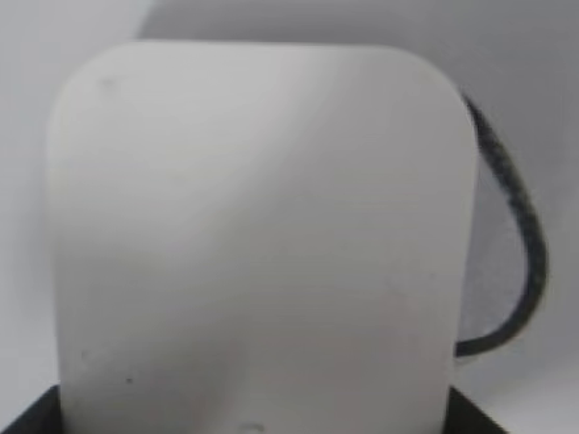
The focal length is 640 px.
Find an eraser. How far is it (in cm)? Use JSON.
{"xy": [250, 263], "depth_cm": 9.4}
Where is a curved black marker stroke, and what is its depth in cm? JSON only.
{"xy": [537, 254], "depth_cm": 13.2}
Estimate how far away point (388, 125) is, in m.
0.09
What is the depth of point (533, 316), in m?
0.14
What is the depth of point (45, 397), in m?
0.11
